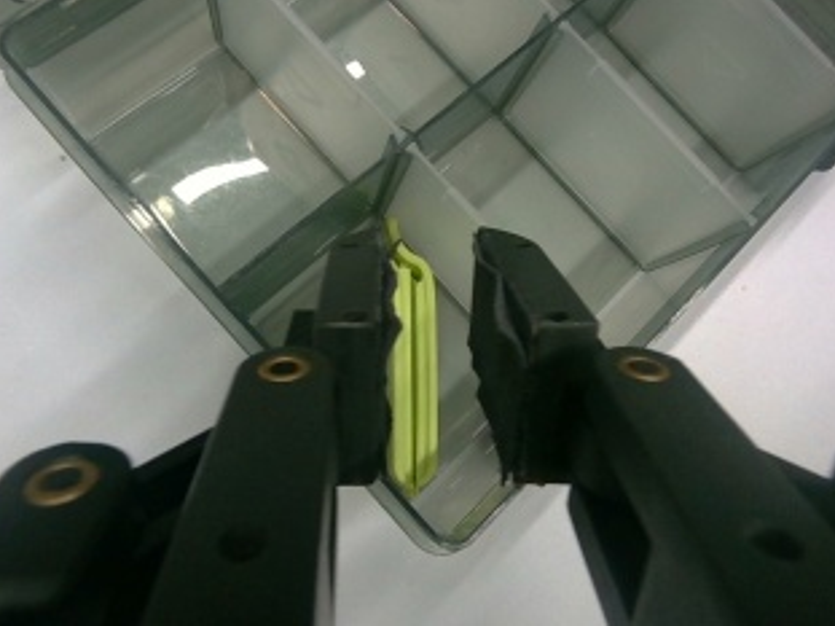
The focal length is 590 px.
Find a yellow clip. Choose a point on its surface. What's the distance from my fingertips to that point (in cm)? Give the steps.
Where the fingertips would meet: at (441, 314), depth: about 11.2 cm
Yellow clip: at (414, 390), depth: about 14.6 cm
Forward = object depth - fingertip depth = 14.6 - 11.2 = 3.4 cm
Right of the fingertips: about -0.4 cm
Down from the fingertips: about 2.0 cm
Total distance = sqrt(forward^2 + right^2 + down^2) = sqrt(3.4^2 + (-0.4)^2 + 2.0^2) = 4.0 cm
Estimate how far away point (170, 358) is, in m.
0.143
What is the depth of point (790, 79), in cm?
15.0
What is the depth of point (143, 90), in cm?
15.3
